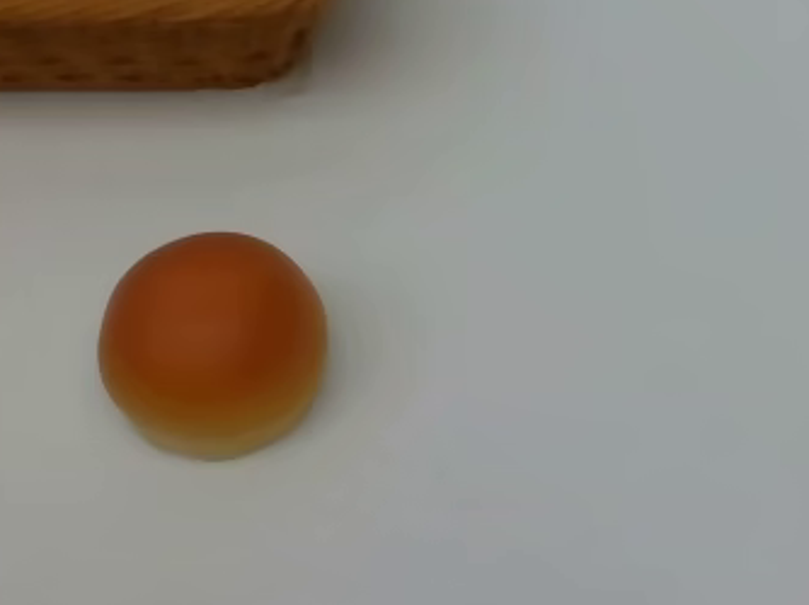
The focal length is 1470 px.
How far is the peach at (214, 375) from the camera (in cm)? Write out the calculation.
Actual size ≈ 6.6 cm
Edge pixels: (214, 233), (214, 458)
Size in pixels = 458 - 233 = 225 px
Depth = focal length * actual size / size in pixels = 1470 * 6.6 / 225 = 43.1 cm
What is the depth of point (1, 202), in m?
0.511
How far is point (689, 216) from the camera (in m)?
0.508
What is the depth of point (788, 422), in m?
0.450
